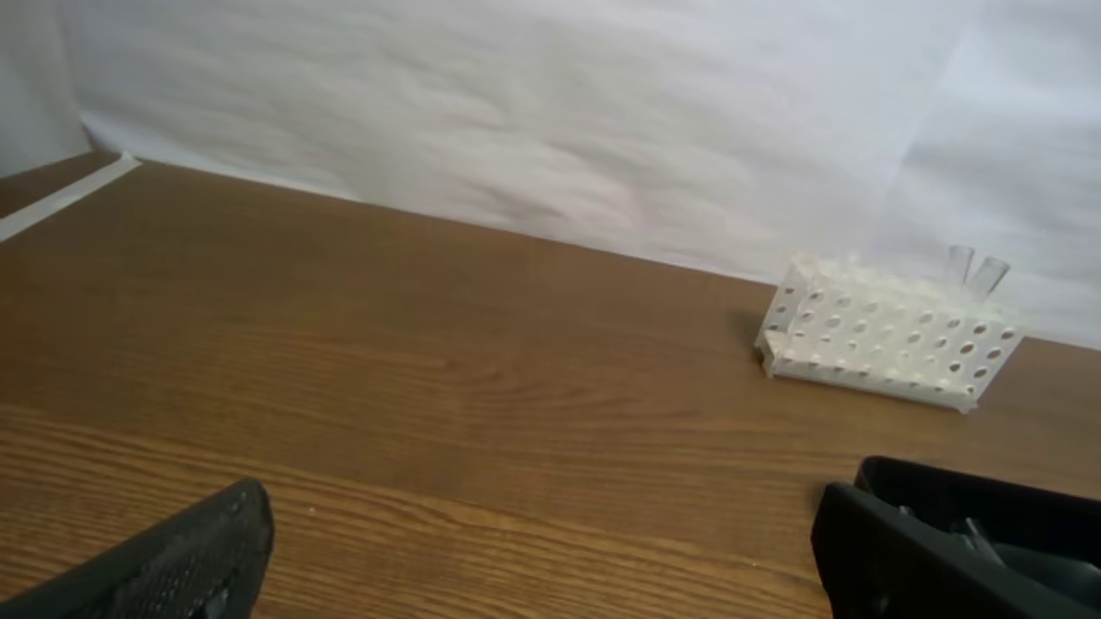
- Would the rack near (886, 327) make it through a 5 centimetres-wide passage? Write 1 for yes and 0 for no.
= 0
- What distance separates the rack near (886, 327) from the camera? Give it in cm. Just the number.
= 44.9
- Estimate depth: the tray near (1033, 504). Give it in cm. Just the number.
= 33.5
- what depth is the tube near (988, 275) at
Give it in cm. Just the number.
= 59.3
